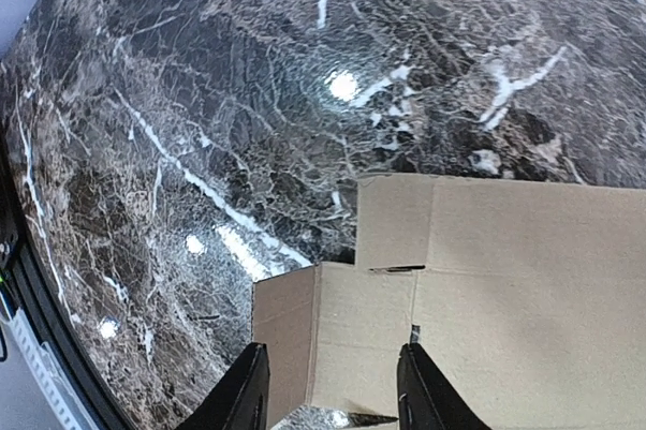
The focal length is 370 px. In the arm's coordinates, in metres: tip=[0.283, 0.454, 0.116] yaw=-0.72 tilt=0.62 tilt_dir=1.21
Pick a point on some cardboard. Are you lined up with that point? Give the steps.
Cardboard: at (542, 291)
Where the gripper would land if lowered straight down: (380, 295)
Error right in the image ≈ 0.087 m
Error up in the image ≈ -0.001 m
Image right, in the arm's axes = (cos(yaw), sin(yaw)) = (cos(-0.72), sin(-0.72)) = (0.752, -0.659)
Image up, in the arm's axes = (-sin(yaw), cos(yaw)) = (0.659, 0.752)
Move = error right * image right + error up * image up = 0.087 * (0.752, -0.659) + (-0.001) * (0.659, 0.752) = (0.065, -0.058) m
New position = tip + move = (0.283, 0.454) + (0.065, -0.058) = (0.348, 0.396) m
Distance to move = sqrt(0.065^2 + (-0.058)^2) = 0.087 m
Lined up (within 0.02 m)? 0.087 >= 0.02, so no
